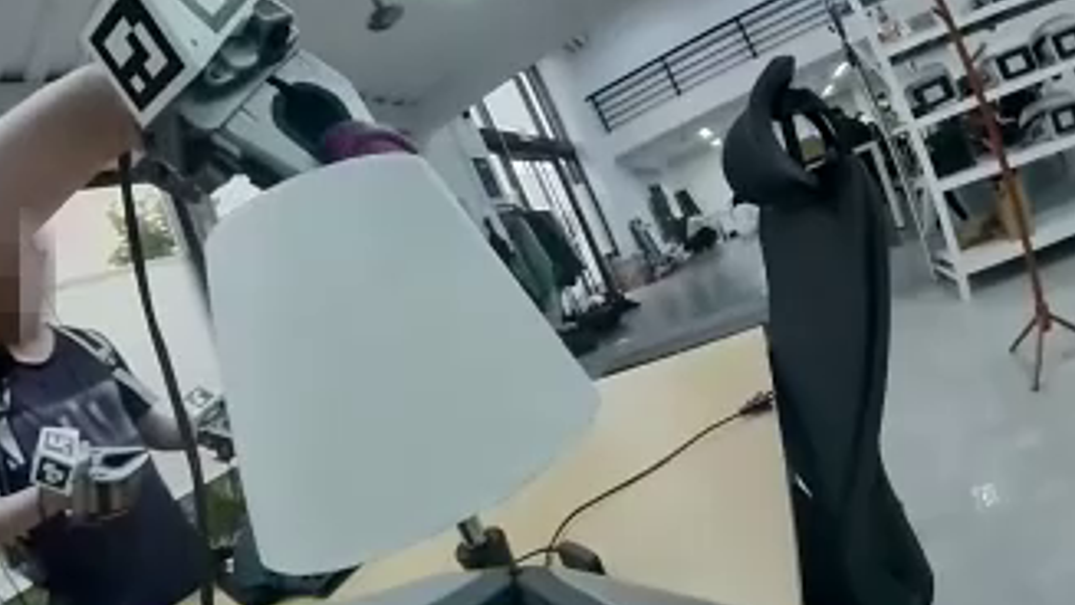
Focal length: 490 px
* **depth to the shade (centimetres):** 19.3
